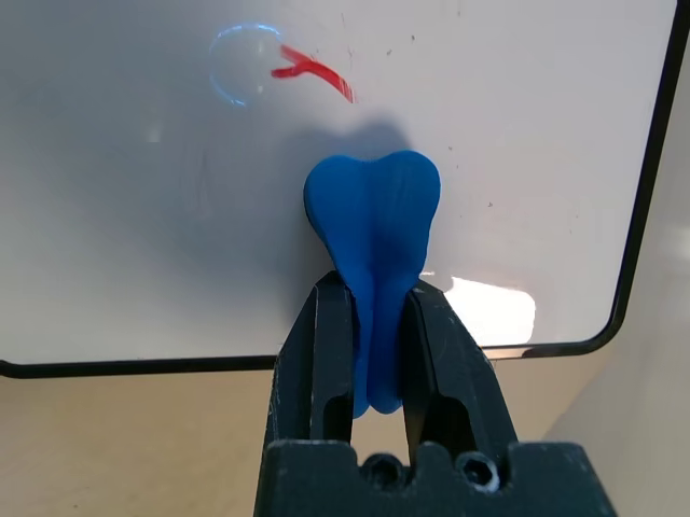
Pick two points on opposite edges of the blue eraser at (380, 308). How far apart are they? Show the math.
Real size ≈ 6.8 cm
Edges: (370, 159), (387, 412)
Size in pixels = √((387 - 370)² + (412 - 159)²) = 254 px
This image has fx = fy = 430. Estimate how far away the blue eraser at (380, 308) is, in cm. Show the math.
Depth = focal length · real size / size in pixels = 430 · 6.8 / 254 = 11.5 cm
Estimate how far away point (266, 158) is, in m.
0.13
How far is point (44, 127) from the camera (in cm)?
11.7
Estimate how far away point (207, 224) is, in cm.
13.3
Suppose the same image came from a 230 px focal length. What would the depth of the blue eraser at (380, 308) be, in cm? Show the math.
Depth = focal length · real size / size in pixels = 230 · 6.8 / 254 = 6.2 cm
